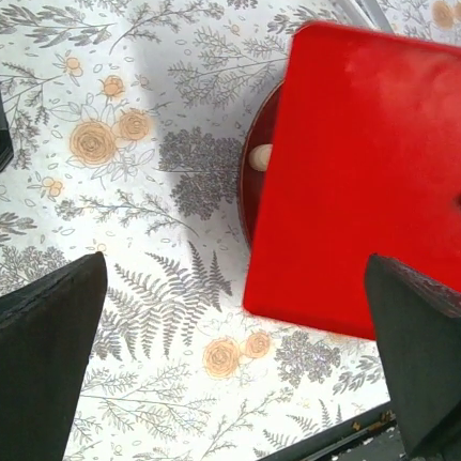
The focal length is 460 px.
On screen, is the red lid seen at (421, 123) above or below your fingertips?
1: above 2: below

1: above

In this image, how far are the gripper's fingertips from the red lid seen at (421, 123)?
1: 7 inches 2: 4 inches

1: 7 inches

